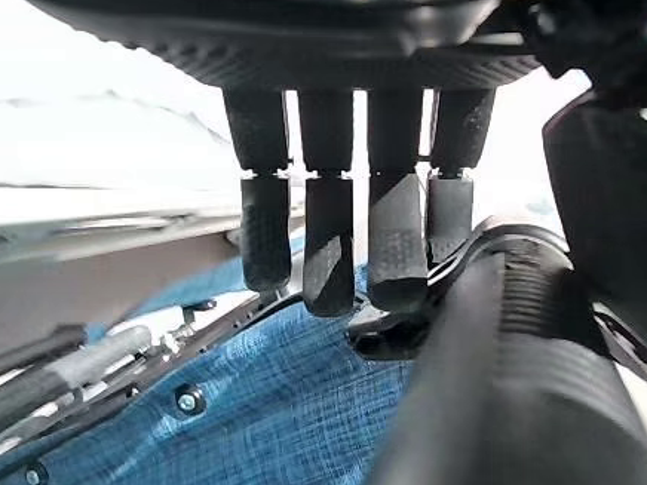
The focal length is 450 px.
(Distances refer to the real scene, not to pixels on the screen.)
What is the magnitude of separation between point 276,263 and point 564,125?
0.087 meters

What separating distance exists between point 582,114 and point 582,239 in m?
0.022

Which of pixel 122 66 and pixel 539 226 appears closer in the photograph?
pixel 539 226

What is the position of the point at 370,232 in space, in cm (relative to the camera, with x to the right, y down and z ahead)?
(1.3, -0.3, 12.1)

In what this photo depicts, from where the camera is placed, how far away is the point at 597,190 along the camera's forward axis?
6.4 cm

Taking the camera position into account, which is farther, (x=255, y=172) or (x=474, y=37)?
(x=255, y=172)

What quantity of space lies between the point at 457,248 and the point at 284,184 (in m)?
0.052

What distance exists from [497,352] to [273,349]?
0.499 feet

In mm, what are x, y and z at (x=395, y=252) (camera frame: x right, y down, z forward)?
(19, 3, 115)

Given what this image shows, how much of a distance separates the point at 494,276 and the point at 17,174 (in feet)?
0.918

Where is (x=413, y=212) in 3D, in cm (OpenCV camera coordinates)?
(2.4, -0.8, 11.8)

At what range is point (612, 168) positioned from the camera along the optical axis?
60 millimetres

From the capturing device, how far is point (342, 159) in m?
0.122

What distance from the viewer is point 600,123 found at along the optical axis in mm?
59

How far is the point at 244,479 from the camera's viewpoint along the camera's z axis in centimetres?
20.3

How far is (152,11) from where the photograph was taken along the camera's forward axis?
0.058m

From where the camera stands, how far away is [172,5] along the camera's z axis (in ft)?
0.186

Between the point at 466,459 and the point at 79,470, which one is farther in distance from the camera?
the point at 79,470

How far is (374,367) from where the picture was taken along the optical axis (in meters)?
0.190

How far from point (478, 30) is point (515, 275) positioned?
4.2cm

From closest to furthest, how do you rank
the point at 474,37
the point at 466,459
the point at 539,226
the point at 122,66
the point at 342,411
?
1. the point at 466,459
2. the point at 474,37
3. the point at 539,226
4. the point at 342,411
5. the point at 122,66

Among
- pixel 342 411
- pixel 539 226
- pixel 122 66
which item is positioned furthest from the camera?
pixel 122 66

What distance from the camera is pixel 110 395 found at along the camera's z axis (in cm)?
24.1
